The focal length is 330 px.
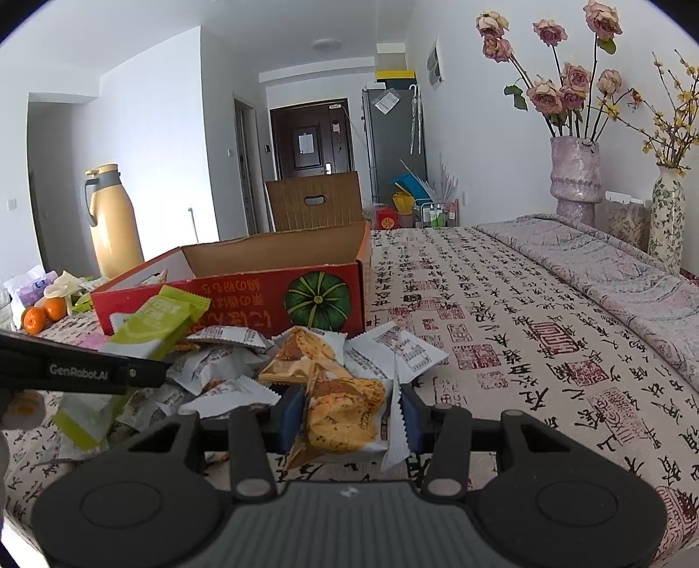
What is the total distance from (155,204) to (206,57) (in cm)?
152.4

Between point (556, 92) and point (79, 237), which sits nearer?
point (556, 92)

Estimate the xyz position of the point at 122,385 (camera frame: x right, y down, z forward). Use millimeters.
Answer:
(-111, 34, 127)

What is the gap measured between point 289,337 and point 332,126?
4.819 m

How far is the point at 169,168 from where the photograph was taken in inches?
95.88

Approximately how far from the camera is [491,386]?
0.203 meters

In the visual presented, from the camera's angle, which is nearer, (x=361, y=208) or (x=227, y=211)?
(x=361, y=208)

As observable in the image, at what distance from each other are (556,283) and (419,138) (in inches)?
113.95

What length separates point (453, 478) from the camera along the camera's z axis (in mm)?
58

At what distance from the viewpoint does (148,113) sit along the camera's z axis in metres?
2.192

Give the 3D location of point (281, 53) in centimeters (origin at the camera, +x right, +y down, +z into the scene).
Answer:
(-86.4, -326.0, 300.4)

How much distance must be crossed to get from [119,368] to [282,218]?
1.202 meters

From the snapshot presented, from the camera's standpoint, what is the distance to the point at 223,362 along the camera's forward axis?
0.211m

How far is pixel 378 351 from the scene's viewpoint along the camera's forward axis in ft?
0.786

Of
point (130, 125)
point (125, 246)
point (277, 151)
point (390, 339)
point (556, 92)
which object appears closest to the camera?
point (390, 339)

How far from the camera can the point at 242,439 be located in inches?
2.89

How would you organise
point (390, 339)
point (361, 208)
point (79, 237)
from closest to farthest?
point (390, 339), point (361, 208), point (79, 237)

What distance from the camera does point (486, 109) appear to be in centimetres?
119.7

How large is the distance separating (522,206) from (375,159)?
2.094 meters

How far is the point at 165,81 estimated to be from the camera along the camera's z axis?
2.070m

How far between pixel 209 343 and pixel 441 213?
1.915 meters

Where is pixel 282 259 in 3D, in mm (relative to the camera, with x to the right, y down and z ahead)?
(-106, -86, 487)

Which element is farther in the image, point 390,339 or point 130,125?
point 130,125
